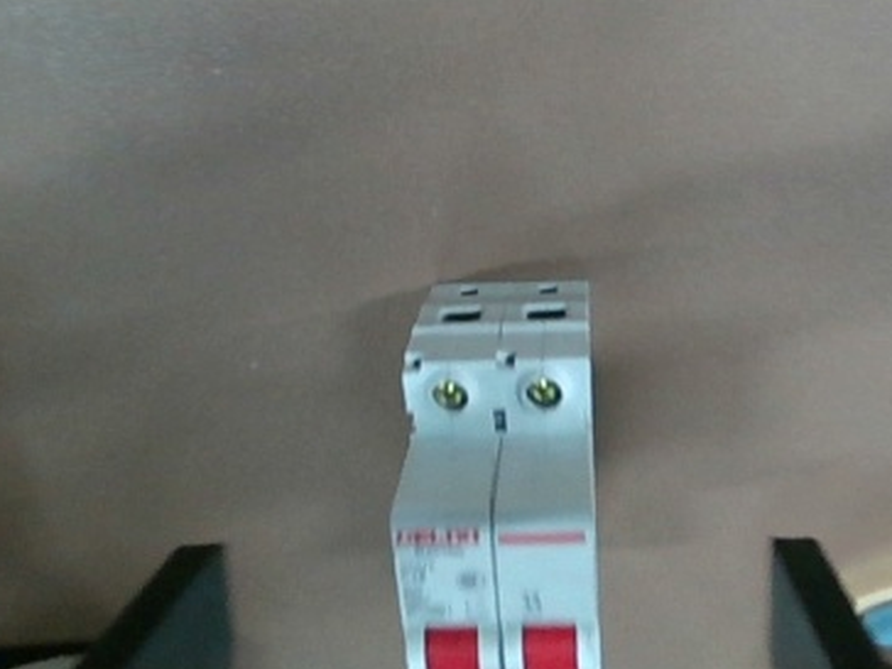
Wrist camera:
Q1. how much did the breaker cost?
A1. can't tell from the photo

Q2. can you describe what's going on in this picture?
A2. a two-pole circuit breaker sits on a plain brownish surface, running off the bottom edge of the view. dark gripper fingers poke in at the lower left and lower right, and a bit of something blue with a pale rim shows at the right edge.

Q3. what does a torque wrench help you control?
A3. how tightly a bolt is turned

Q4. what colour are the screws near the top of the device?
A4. gold or brassy yellow

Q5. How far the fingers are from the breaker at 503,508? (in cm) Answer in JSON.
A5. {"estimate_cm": 1.1}

